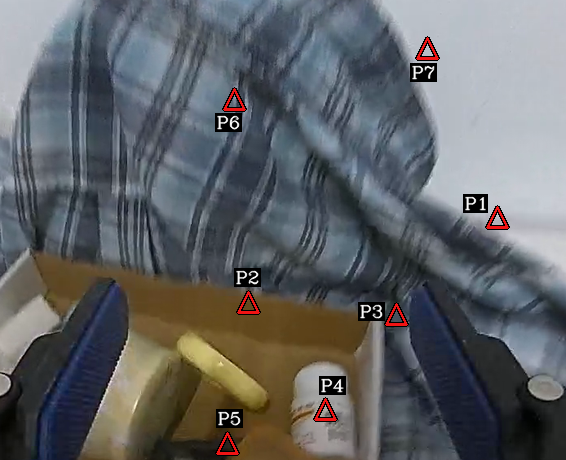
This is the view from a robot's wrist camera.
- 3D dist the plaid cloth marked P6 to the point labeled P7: 188 mm.
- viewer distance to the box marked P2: 303 mm.
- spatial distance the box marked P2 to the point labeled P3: 91 mm.
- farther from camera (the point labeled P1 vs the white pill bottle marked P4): The point labeled P1.
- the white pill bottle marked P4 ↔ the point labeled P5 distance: 54 mm.
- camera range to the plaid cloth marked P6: 247 mm.
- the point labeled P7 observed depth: 355 mm.
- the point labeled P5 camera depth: 248 mm.
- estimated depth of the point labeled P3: 303 mm.
